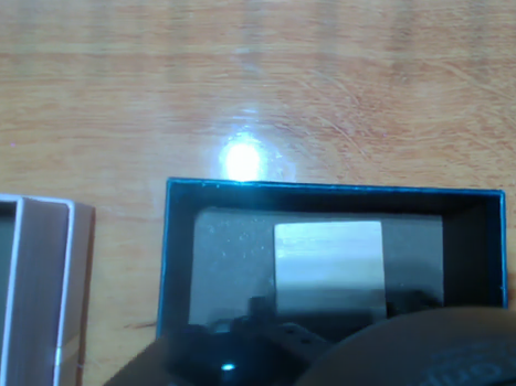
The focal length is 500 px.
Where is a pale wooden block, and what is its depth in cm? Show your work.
Location: (329, 275)
Opposite edges: (275, 272), (382, 269)
Span in the image = √((382 − 275)² + (272 − 269)²) = 107 px
Actual span ≈ 4.9 cm
Depth = focal length × actual span ÷ span in the image = 500 × 4.9 ÷ 107 = 22.9 cm
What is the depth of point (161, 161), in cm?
29.5
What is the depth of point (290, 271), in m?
0.233
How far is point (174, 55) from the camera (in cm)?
30.2
